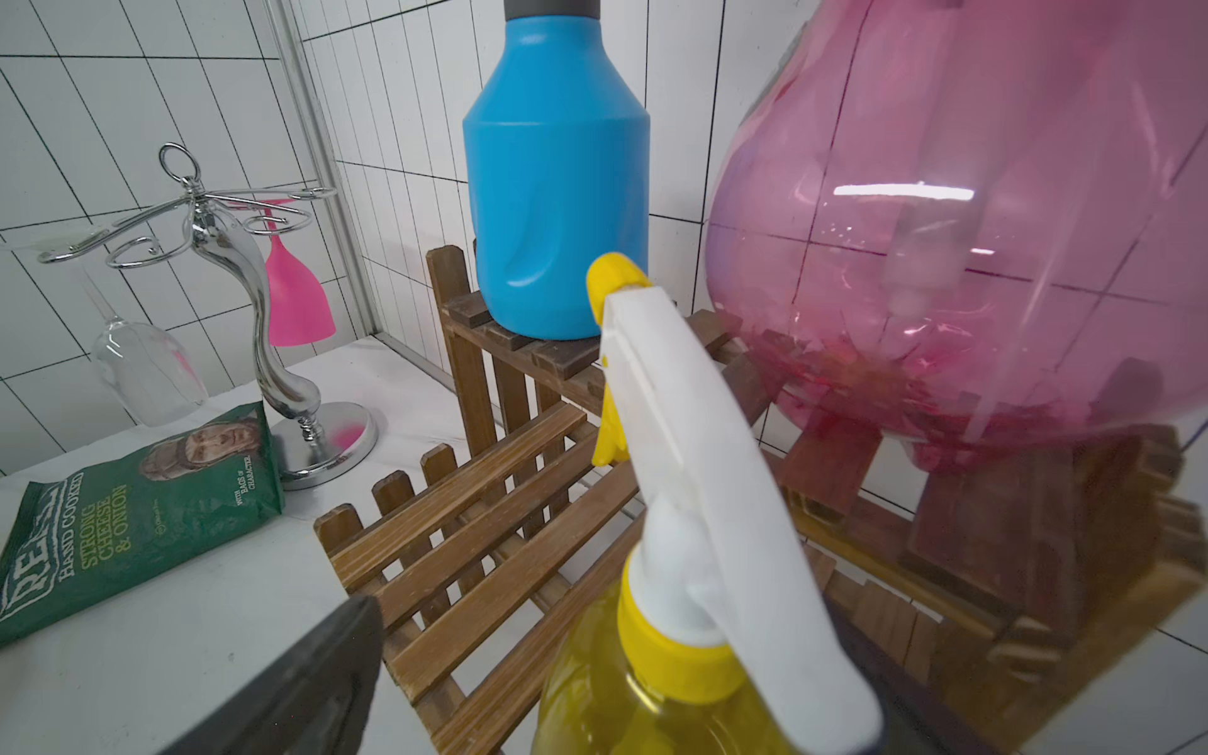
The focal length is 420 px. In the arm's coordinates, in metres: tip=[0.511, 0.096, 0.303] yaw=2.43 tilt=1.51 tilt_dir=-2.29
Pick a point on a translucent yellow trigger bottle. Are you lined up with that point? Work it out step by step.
Translucent yellow trigger bottle: at (711, 611)
Where the gripper would land if lowered vertically: (588, 680)
Gap right in the picture ≈ 0.020 m
Gap up in the picture ≈ -0.016 m, ignoring height (the point only appears above the landing spot because of the viewpoint)
Picture right, in the arm's axes = (cos(yaw), sin(yaw)) = (cos(2.43), sin(2.43)) = (-0.757, 0.653)
Picture up, in the arm's axes = (-sin(yaw), cos(yaw)) = (-0.653, -0.757)
Move = gap right · picture right + gap up · picture up = 0.020 · (-0.757, 0.653) + (-0.016) · (-0.653, -0.757) = (-0.005, 0.025) m
Goal = tip + move = (0.511, 0.096) + (-0.005, 0.025) = (0.506, 0.121) m
Length of the move = √((-0.005)² + 0.025²) = 0.025 m
Lined up (within 0.02 m)? 0.025 ≥ 0.02, so no
